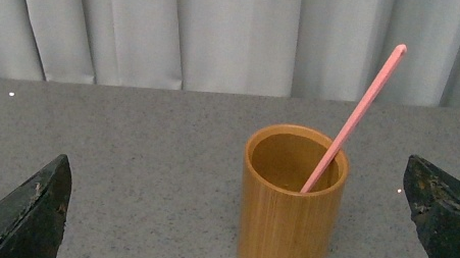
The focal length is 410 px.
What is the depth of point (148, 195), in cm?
45.7
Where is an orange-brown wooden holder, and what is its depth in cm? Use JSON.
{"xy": [290, 208], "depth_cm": 30.2}
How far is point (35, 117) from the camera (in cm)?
57.5
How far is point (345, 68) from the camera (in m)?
0.61
